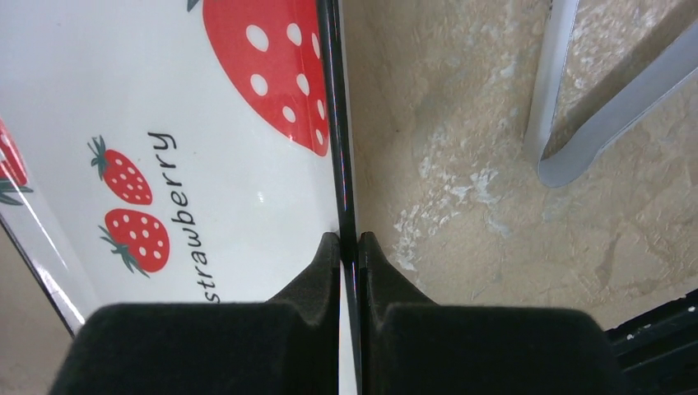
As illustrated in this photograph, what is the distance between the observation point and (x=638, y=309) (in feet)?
0.632

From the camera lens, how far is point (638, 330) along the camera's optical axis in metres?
0.199

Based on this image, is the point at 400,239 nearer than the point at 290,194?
No

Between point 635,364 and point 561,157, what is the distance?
141mm

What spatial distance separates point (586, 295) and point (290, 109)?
0.185m

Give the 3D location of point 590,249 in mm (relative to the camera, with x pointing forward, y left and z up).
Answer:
(181, -121, -24)

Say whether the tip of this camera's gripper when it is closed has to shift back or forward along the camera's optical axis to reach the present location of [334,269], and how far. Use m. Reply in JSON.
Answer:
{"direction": "back", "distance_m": 0.048}

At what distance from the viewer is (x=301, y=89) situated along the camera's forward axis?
0.138m

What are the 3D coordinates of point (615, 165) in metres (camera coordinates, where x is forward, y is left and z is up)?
(0.159, -0.118, 0.017)

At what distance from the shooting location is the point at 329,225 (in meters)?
0.161

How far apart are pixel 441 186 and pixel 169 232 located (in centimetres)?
14.0

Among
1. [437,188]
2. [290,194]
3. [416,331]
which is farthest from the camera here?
[437,188]

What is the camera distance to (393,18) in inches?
5.81

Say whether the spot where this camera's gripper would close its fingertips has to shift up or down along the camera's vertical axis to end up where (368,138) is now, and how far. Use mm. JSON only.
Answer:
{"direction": "up", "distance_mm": 47}

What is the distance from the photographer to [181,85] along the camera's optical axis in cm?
14.5

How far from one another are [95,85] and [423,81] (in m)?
0.143

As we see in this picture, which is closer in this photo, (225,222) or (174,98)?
(174,98)

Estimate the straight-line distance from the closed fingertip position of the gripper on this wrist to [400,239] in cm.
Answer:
5.7

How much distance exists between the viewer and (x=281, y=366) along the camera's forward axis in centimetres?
3.5

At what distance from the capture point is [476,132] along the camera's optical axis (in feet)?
0.538

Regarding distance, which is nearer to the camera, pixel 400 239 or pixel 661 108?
pixel 661 108

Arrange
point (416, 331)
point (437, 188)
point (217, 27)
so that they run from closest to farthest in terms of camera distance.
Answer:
point (416, 331) < point (217, 27) < point (437, 188)

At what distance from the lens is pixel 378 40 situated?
0.501 feet

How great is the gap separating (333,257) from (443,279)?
4.49 inches

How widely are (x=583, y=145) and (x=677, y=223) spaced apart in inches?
2.48

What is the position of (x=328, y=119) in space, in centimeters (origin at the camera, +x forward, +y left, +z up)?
(14.0, 1.1, 3.2)

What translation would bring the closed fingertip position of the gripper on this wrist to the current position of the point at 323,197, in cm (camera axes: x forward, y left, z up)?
(0.6, 1.2, 1.8)
